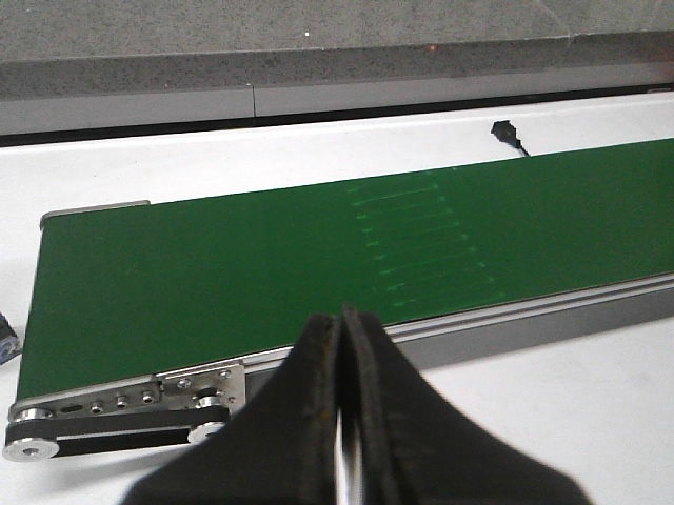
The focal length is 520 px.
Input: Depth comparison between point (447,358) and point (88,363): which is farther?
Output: Point (447,358) lies farther out.
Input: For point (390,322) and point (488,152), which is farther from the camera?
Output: Farther: point (488,152)
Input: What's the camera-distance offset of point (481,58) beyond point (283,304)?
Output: Around 24.1 cm, I think.
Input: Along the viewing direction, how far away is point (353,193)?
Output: Somewhere near 43.2 cm.
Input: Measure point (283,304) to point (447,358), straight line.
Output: That's roughly 13.6 cm.
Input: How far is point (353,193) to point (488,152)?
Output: ~23.4 cm
